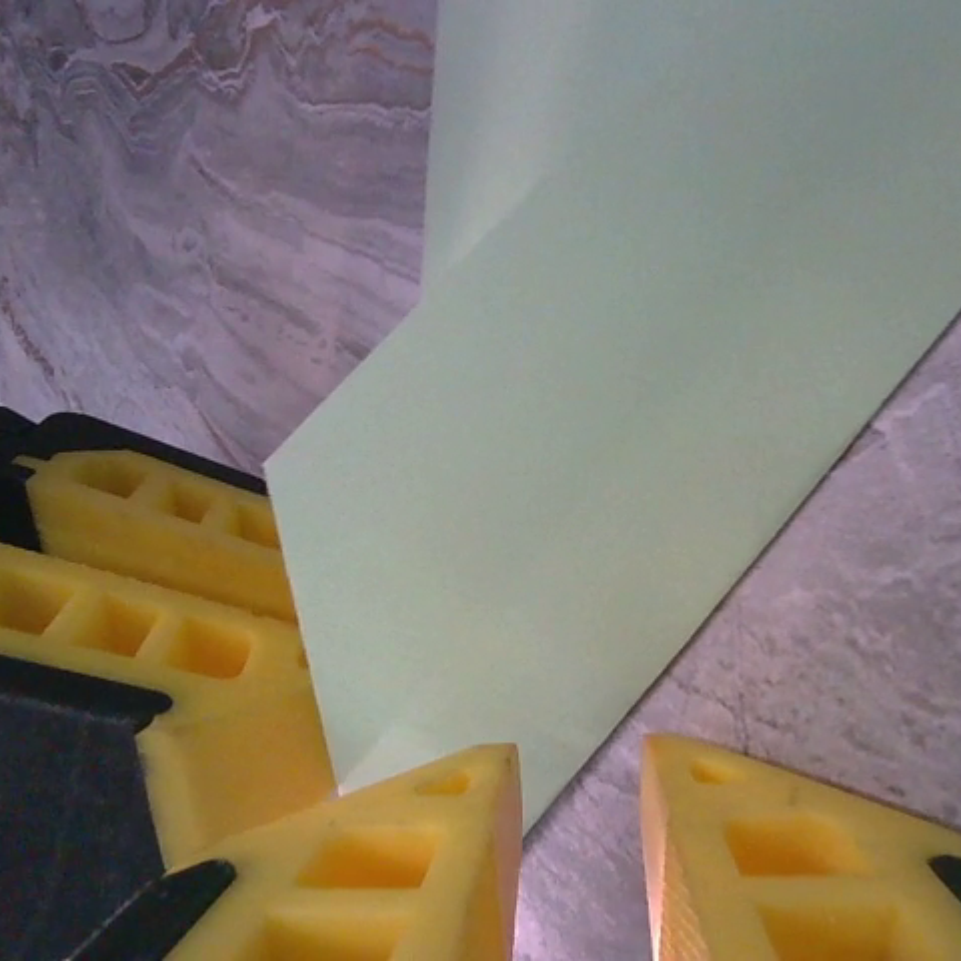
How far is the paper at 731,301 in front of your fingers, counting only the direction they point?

0.01 m.

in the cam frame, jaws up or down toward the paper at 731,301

Up.

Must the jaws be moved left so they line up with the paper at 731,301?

Nope.

